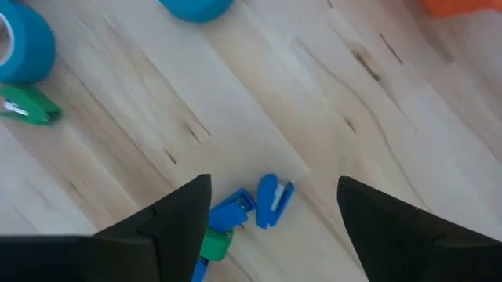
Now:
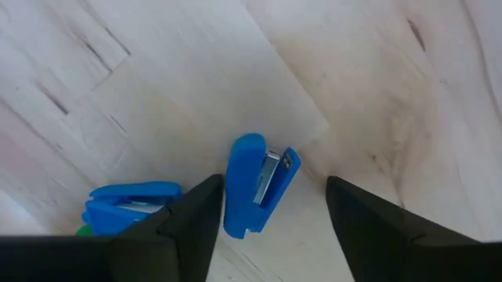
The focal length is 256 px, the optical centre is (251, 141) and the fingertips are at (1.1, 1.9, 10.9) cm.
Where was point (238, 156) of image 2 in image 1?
[263, 184]
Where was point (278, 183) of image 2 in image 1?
[283, 199]
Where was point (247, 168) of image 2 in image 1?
[268, 191]
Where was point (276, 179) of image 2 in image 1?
[283, 198]
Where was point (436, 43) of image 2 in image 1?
[361, 130]
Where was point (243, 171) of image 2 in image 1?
[266, 192]
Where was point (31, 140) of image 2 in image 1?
[156, 178]
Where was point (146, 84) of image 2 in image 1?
[218, 150]
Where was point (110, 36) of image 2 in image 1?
[201, 127]
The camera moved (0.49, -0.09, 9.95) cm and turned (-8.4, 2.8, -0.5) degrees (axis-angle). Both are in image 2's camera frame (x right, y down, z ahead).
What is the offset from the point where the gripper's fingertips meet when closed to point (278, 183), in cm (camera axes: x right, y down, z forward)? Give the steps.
Match in image 1: (283, 199)
Lens distortion: small
Corrected for the turn = (283, 199) rotated by (8.4, -2.8, 0.5) degrees = (269, 161)
Parallax in y = 161 - 183 = -22 px
Pixels from centre = 161 - 141 = 20 px
Depth = (focal length * move down - pixels from centre * move ahead) / parallax = (256 * (-0.09) - 20 * 9.95) / (-22) = (-23.04 - 199) / (-22) = -222.04 / (-22) = 10.1 cm
Right of the camera = (x - centre x) * depth / focal length = (278 - 251) * 10.1 / 256 = 1.1 cm
Down from the camera = (y - centre y) * depth / focal length = (183 - 141) * 10.1 / 256 = 1.7 cm
From the fingertips = (right, down, depth) - fingertips = (1.1, 1.7, 10.1) - (1.1, 1.9, 10.9) = (0.0, -0.2, -0.8) cm
Between the fingers? yes
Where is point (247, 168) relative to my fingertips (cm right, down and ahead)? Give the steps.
Match in image 1: (268, 191)
Lens distortion: small
Corrected for the turn = (268, 191) rotated by (8.4, -2.8, 0.5) degrees = (255, 153)
Parallax in y = 153 - 168 = -15 px
Pixels from centre = 153 - 141 = 12 px
Depth = (focal length * move down - pixels from centre * move ahead) / parallax = (256 * (-0.09) - 12 * 9.95) / (-15) = (-23.04 - 119.4) / (-15) = -142.44 / (-15) = 9.5 cm
Right of the camera = (x - centre x) * depth / focal length = (247 - 251) * 9.5 / 256 = -0.1 cm
Down from the camera = (y - centre y) * depth / focal length = (168 - 141) * 9.5 / 256 = 1.0 cm
From the fingertips = (right, down, depth) - fingertips = (-0.1, 1.0, 9.5) - (1.1, 1.9, 10.9) = (-1.2, -0.9, -1.4) cm
Between the fingers? maybe
